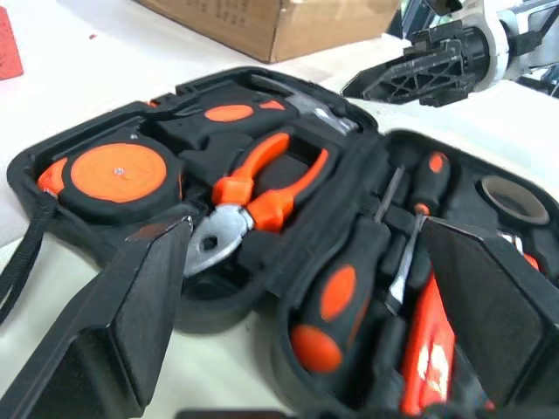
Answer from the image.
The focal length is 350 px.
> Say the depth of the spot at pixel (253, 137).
~23.5 centimeters
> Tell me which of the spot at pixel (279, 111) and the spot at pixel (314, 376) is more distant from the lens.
the spot at pixel (279, 111)
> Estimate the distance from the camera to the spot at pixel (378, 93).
~30.3 centimeters
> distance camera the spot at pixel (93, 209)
~14.9 centimeters
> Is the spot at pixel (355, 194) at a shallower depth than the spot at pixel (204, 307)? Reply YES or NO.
NO
